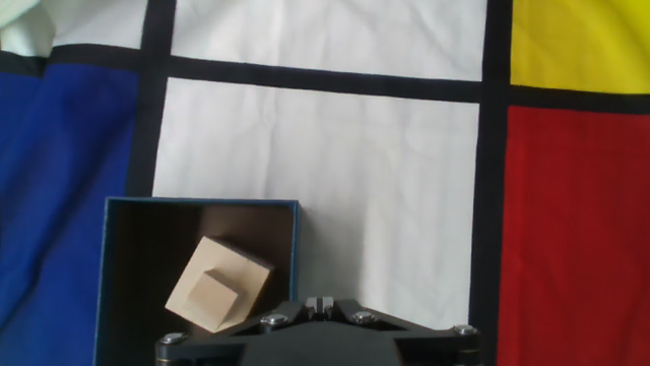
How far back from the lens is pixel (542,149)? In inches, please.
approx. 17 inches
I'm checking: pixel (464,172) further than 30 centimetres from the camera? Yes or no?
yes
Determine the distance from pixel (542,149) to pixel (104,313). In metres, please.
approx. 0.40 metres
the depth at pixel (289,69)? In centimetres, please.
approx. 43 centimetres
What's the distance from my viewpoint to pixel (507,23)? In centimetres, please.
approx. 44 centimetres
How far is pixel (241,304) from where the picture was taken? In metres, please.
approx. 0.35 metres
